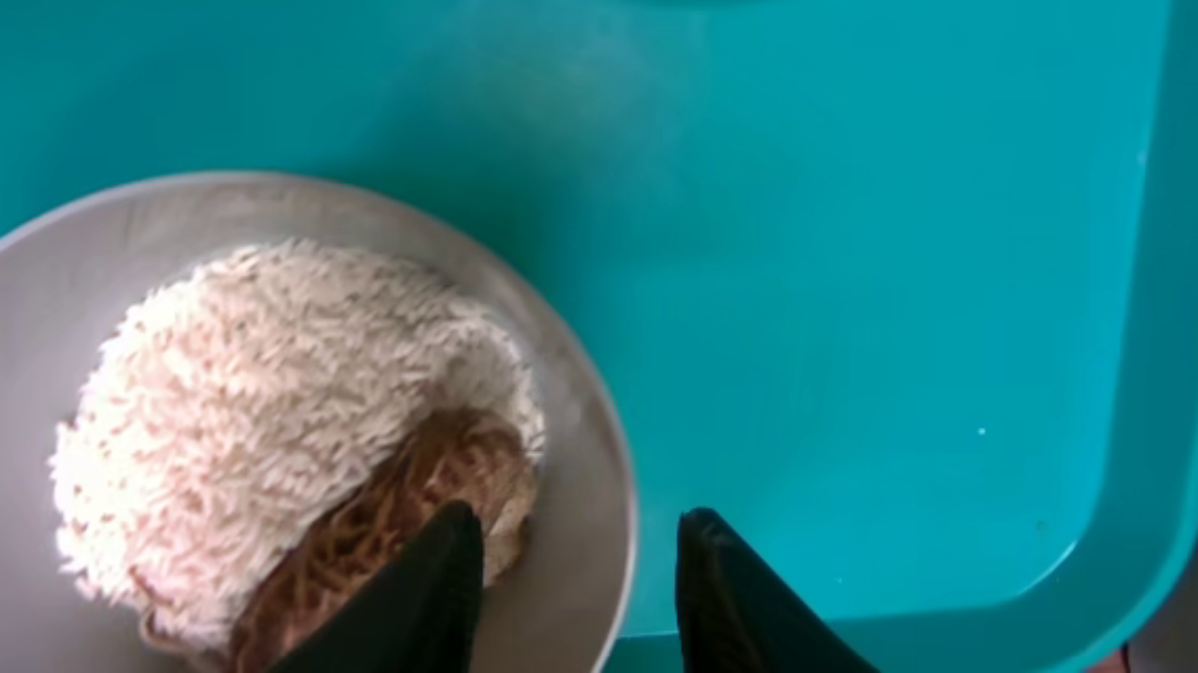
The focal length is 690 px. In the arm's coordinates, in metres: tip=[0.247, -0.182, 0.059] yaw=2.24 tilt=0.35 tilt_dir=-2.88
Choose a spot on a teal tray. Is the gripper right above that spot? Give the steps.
Teal tray: pixel (855, 169)
Where the gripper would land: (548, 436)
Gap right in the picture ≈ 0.076 m
Gap up in the picture ≈ 0.054 m
Picture right, in the arm's axes = (cos(yaw), sin(yaw)) = (cos(2.24), sin(2.24)) = (-0.620, 0.784)
Picture up, in the arm's axes = (-sin(yaw), cos(yaw)) = (-0.784, -0.620)
Move = gap right × picture right + gap up × picture up = 0.076 × (-0.620, 0.784) + 0.054 × (-0.784, -0.620) = (-0.089, 0.026) m
New position = tip + move = (0.247, -0.182) + (-0.089, 0.026) = (0.158, -0.156) m
Distance to move = √((-0.089)² + 0.026²) = 0.093 m
Lined up (within 0.02 m)? 0.093 ≥ 0.02, so no
